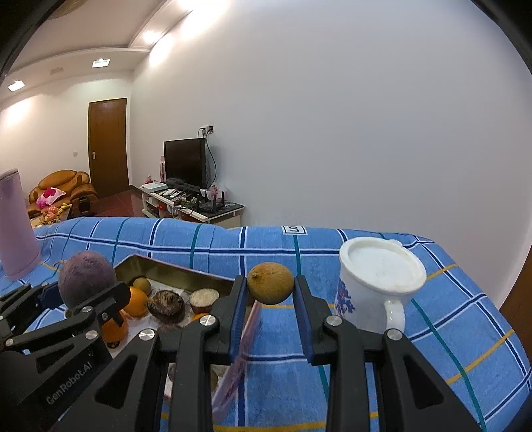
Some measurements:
To crop this photo so the television stays in but the small tan fruit seen at [270, 282] is cut off, which side should I trim from, left or right? -> right
Moving straight at a fixed speed, which of the television or the small tan fruit seen at [270, 282] would take the camera fewer seconds to touch? -> the small tan fruit
If the white mug is dragged toward the television, which side of the white mug leads, right or left? -> left
Counting pixel rows from the top of the image, which of the white mug or the television has the lower row index? -> the television
If you had to point to where the white mug isn't, would you point right or left of centre? -> left
